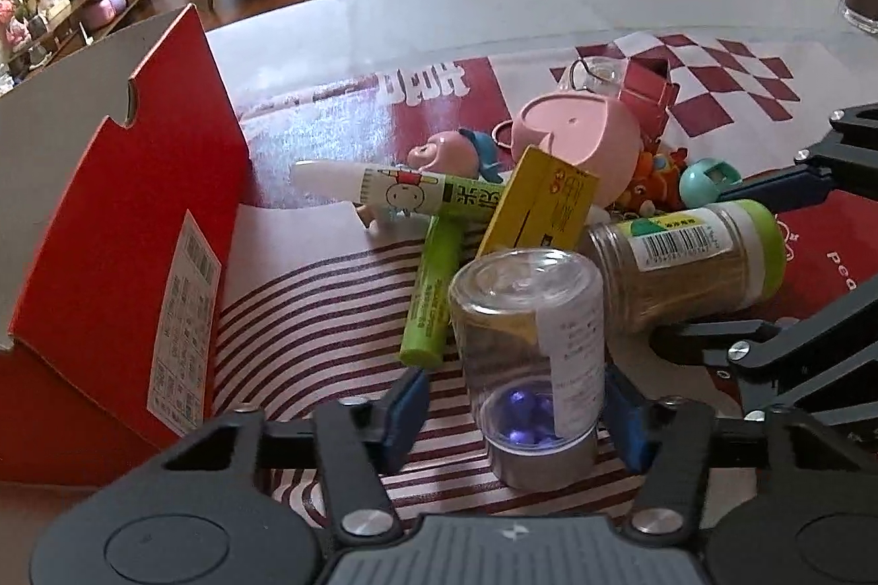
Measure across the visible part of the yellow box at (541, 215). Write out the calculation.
Real span ≈ 3.1 cm
Edges: (501, 198), (580, 233)
Apparent span = √((580 - 501)² + (233 - 198)²) = 86 px
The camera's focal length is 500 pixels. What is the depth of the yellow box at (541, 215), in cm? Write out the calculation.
Depth = focal length × real span / apparent span = 500 × 3.1 / 86 = 18.0 cm
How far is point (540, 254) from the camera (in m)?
0.128
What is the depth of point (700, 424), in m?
0.089
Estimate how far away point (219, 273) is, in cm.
20.5
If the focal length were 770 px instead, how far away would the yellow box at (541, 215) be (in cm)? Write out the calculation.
Depth = focal length × real span / apparent span = 770 × 3.1 / 86 = 27.8 cm
